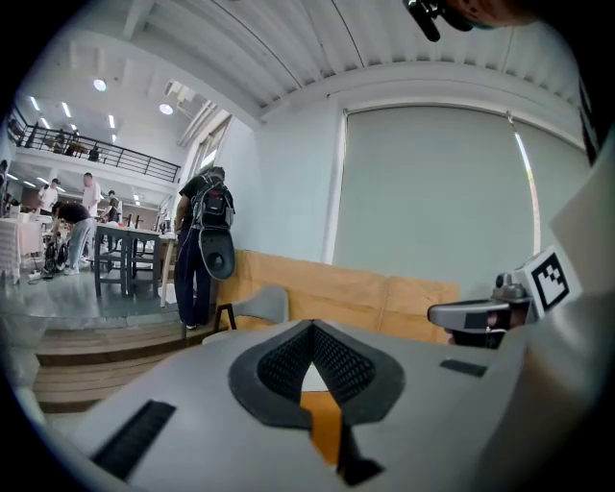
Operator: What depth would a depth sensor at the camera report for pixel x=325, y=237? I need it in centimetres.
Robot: 102.4 cm.
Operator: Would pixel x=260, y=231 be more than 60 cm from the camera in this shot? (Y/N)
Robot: Y.
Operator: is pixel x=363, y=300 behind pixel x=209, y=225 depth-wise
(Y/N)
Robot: N.
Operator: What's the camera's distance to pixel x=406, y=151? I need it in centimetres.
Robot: 89.9 cm.
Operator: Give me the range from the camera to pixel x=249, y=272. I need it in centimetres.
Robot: 125.9 cm.
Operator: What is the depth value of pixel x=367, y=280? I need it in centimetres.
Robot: 80.1 cm.
